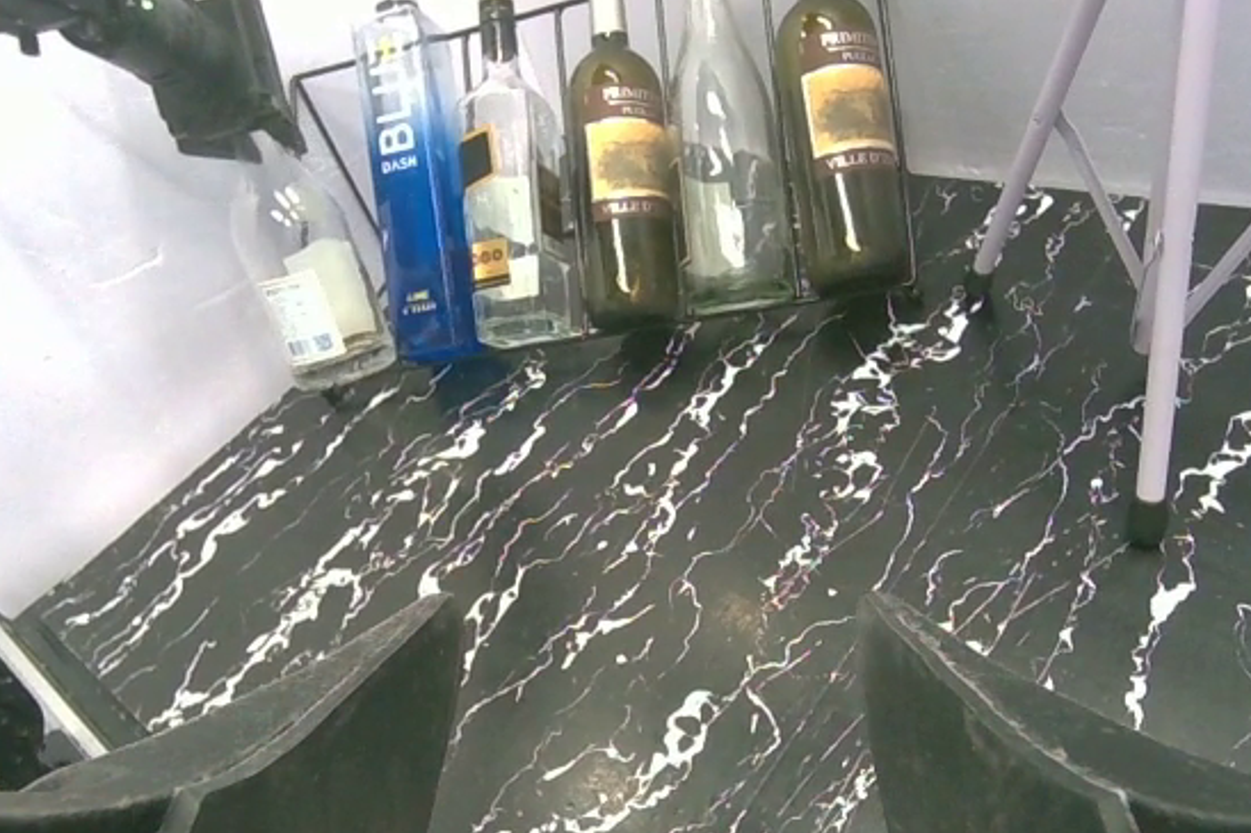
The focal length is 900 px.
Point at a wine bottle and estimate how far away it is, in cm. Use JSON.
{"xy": [733, 197], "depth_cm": 64.1}
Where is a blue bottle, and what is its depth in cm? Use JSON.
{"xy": [407, 83], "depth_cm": 70.3}
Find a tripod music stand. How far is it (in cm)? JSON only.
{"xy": [1195, 3], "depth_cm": 35.6}
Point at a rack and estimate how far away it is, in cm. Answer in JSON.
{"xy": [551, 14], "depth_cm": 72.6}
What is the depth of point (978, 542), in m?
0.501
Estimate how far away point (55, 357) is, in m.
0.716
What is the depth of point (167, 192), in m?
0.740
